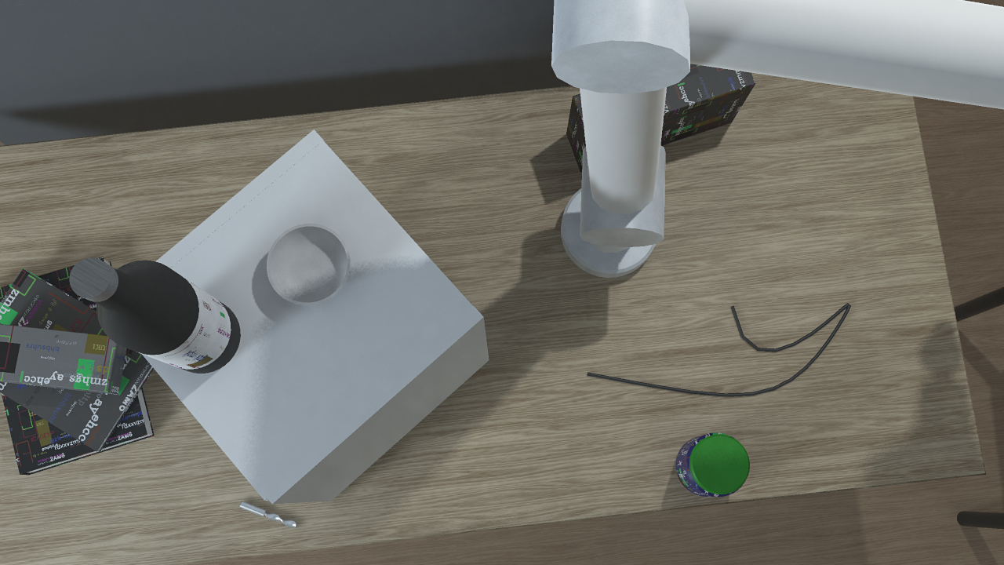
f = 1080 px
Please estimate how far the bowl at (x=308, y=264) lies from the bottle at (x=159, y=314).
23.8cm
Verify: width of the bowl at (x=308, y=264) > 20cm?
no
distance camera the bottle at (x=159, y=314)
87.4cm
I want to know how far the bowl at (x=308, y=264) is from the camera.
109.4cm
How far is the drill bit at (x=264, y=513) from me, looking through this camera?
139.9cm
